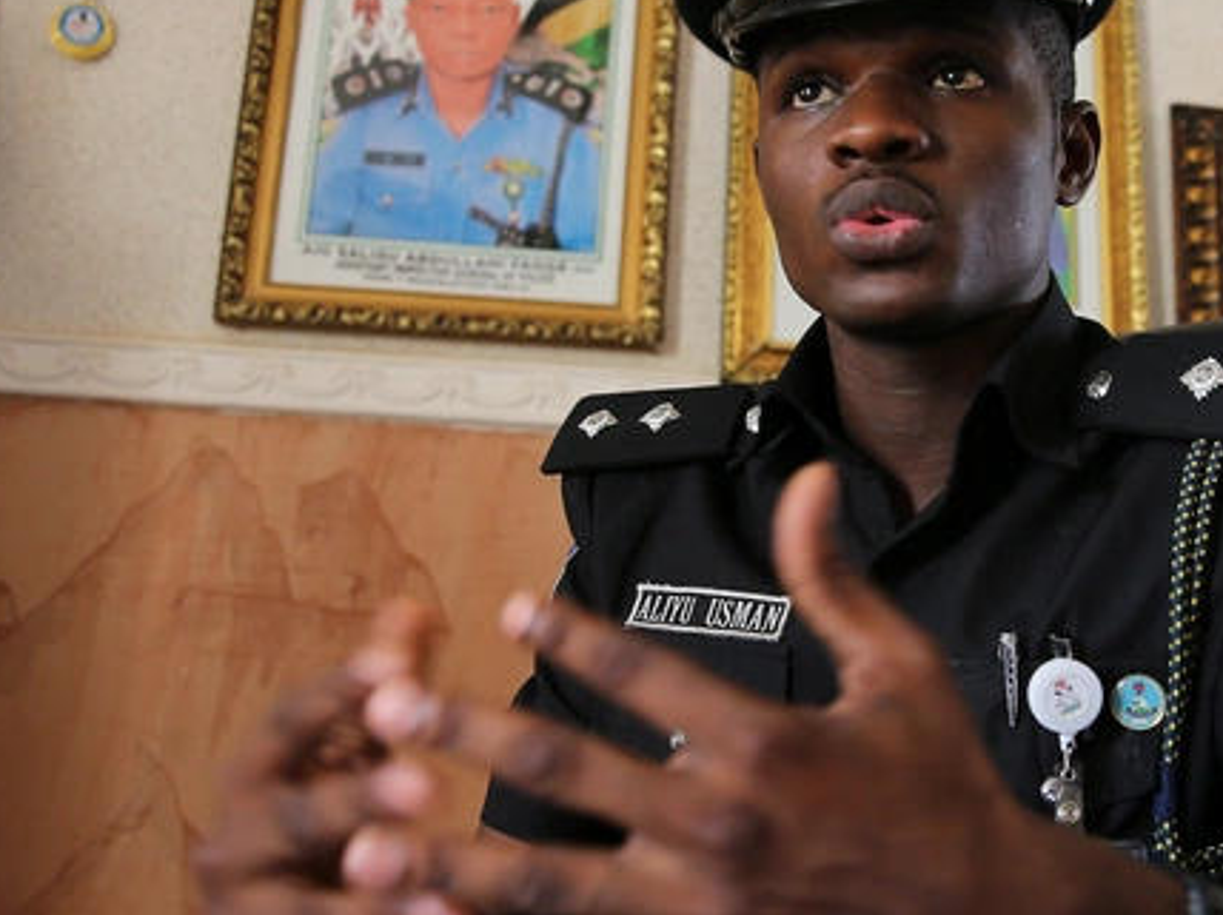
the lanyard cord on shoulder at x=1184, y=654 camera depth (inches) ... 35.2
